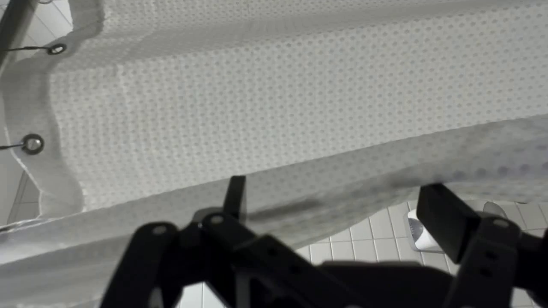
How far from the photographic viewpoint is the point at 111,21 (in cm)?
37.6

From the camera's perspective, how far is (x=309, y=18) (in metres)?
0.352

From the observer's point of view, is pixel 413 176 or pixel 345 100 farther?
pixel 345 100

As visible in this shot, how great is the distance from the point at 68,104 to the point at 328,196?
255mm

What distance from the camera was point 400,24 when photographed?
0.904ft

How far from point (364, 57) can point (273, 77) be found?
0.083 meters

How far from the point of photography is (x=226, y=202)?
0.420 feet

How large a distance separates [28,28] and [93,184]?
22.8 centimetres

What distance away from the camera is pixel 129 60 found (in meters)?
0.280

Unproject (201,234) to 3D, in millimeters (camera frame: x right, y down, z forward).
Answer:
(-26, 28, 110)

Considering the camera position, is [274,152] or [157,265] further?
[274,152]

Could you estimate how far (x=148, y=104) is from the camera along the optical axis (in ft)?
0.940

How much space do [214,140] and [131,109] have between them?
0.259 feet

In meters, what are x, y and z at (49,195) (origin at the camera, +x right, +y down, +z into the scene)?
(-0.226, 0.040, 0.314)

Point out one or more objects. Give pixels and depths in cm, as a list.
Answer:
- curtain rod (15, 30): 35.8 cm

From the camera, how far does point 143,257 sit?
0.092 meters

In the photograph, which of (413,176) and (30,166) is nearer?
(413,176)

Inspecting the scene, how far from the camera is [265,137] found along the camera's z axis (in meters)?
0.300
